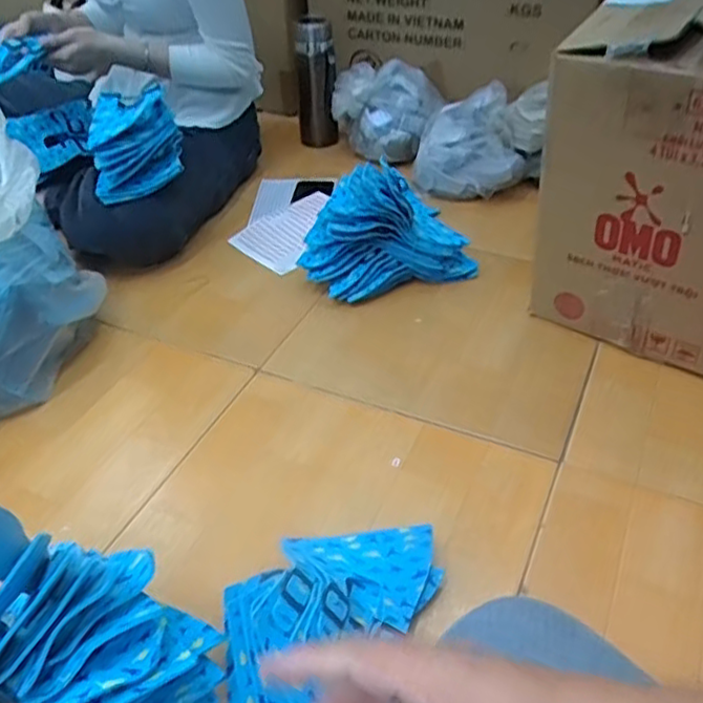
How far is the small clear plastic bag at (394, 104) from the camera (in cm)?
138.4
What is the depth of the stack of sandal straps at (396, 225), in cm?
103.1
